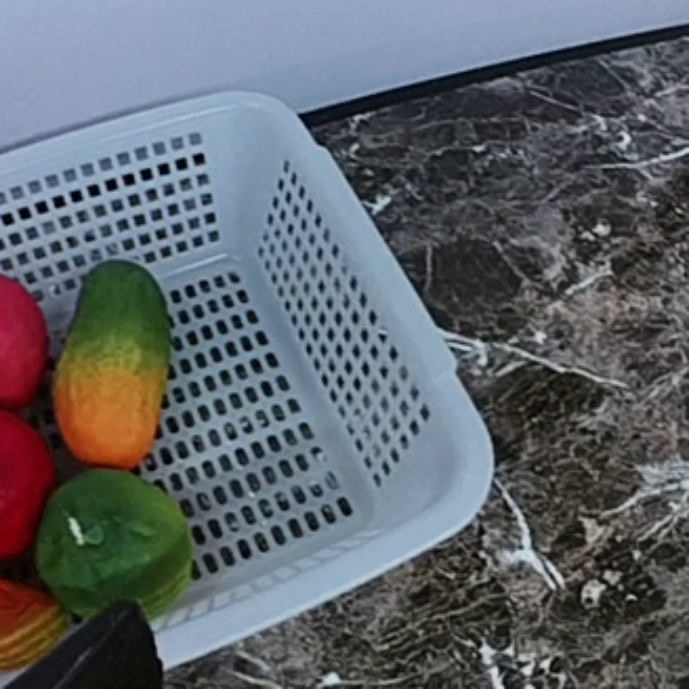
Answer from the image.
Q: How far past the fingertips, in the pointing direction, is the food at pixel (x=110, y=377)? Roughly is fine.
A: 0.21 meters along the approach axis.
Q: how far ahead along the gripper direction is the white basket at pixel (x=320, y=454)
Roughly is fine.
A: About 0.24 meters.
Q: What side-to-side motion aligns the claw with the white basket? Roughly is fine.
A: Roughly 0.07 meters left.
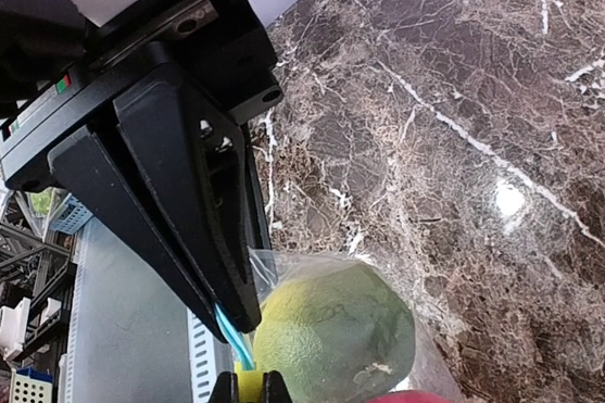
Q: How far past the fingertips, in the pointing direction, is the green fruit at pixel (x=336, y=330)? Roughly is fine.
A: 0.04 meters along the approach axis.
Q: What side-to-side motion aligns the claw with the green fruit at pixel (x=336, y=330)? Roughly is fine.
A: Roughly 0.03 meters right.
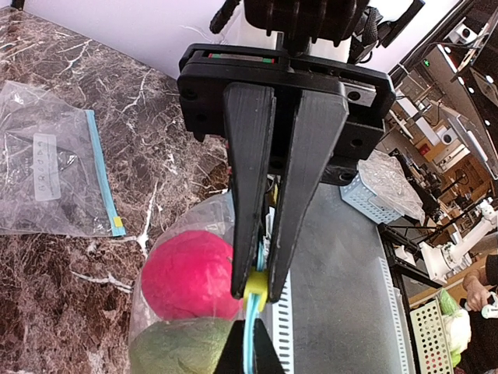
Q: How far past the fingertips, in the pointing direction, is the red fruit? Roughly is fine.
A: 0.06 meters along the approach axis.
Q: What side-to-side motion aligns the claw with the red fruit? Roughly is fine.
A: Roughly 0.04 meters left.
